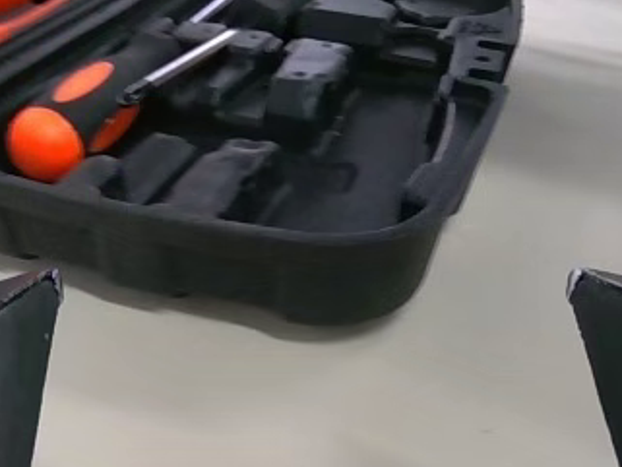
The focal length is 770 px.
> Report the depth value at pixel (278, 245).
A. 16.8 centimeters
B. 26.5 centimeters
A
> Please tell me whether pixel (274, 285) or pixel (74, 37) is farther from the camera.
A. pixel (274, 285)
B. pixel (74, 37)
B
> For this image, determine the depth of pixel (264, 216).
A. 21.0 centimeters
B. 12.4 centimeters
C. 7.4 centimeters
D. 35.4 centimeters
A
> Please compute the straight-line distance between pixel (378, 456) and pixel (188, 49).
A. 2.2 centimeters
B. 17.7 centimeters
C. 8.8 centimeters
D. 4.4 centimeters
B
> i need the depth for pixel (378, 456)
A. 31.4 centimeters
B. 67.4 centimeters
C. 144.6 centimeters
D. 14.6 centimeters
D
